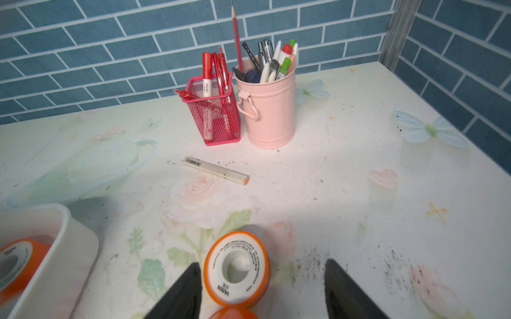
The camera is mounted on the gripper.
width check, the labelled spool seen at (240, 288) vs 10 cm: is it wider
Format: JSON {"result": false}
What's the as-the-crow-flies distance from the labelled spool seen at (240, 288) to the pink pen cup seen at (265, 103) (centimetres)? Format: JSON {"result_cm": 22.0}
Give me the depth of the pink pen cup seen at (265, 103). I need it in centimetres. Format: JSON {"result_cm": 26.4}
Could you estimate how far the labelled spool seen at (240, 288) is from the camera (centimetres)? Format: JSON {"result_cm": 18.6}
